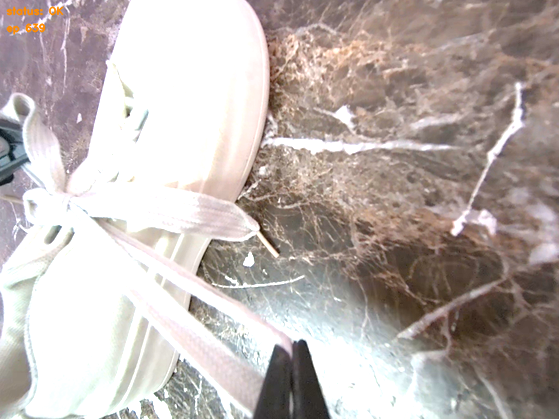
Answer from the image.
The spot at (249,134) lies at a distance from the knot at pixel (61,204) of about 93 mm.
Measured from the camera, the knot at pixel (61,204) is 129 mm away.
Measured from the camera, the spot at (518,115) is 91 mm away.
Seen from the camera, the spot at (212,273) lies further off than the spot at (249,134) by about 34 mm.
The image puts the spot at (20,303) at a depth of 132 mm.
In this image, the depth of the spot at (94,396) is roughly 137 mm.
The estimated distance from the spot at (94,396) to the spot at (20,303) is 55 mm.
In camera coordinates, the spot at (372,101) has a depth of 118 mm.
